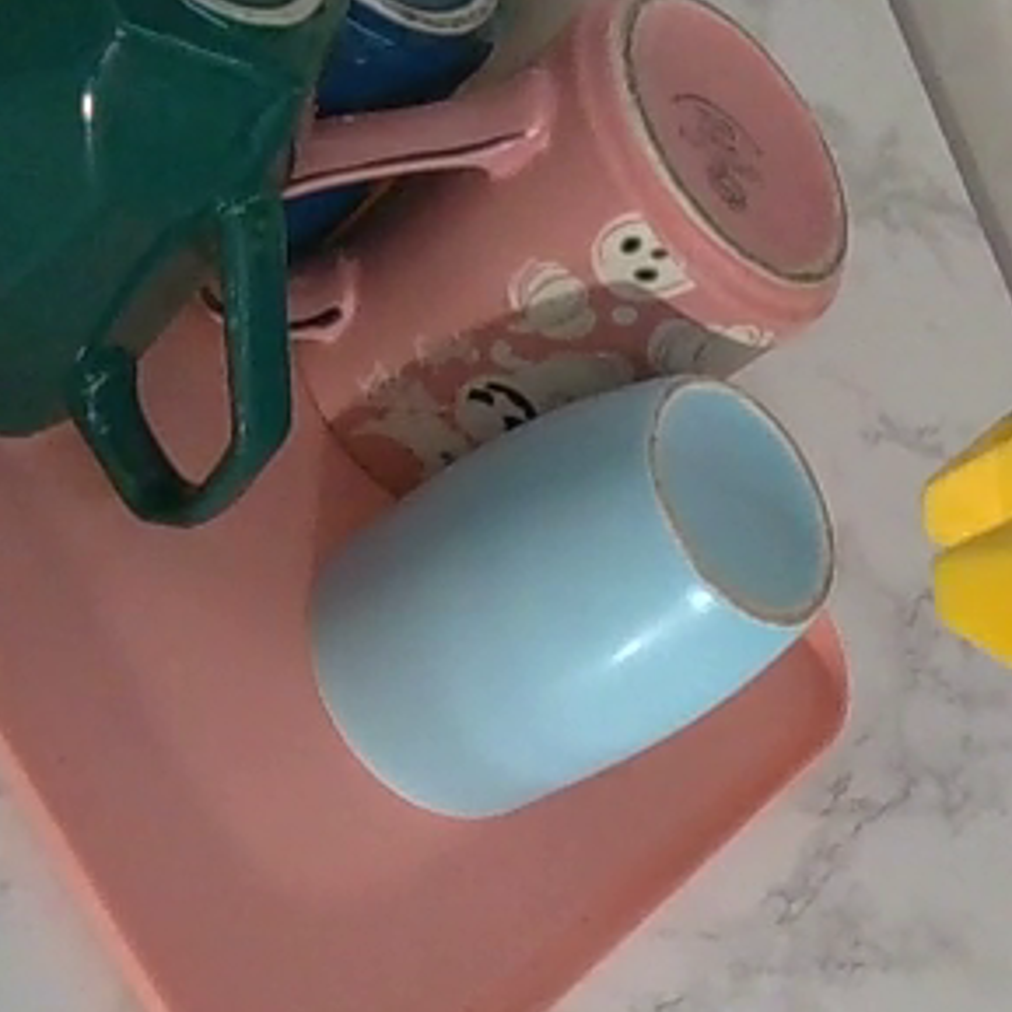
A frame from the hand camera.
Question: Of the pink cartoon mug at (635, 215) and the dark green mug at (19, 110), how many sit further right in the photo than the dark green mug at (19, 110): none or one?
Answer: one

Question: If the image were rotated 180 degrees in its own plane, which side of the dark green mug at (19, 110) would the pink cartoon mug at (635, 215) be on, right or left?
Answer: left

Question: If the image were cropped to keep only x >= width / 2, would the part of the pink tray at (278, 898) be cut out?
Answer: yes

Question: If y grows downward from the top of the photo, does the blue mug at (621, 558) have a bigger y than the pink cartoon mug at (635, 215)?
Answer: yes

